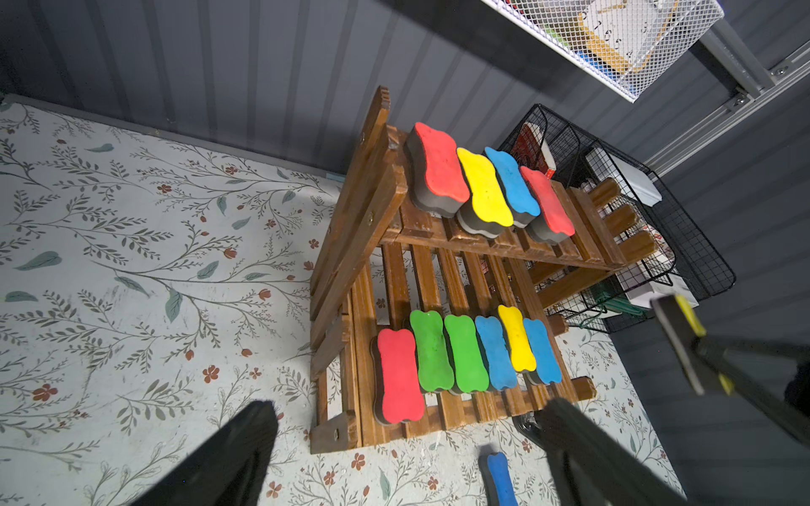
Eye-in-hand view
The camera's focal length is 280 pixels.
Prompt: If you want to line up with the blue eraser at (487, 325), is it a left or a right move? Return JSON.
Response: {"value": "right"}

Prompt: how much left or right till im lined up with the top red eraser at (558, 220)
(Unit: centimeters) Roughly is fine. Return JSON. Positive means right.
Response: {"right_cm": 13}

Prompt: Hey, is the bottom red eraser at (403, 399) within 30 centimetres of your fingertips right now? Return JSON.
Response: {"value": true}

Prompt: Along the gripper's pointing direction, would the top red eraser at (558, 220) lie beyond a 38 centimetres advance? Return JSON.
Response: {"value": false}

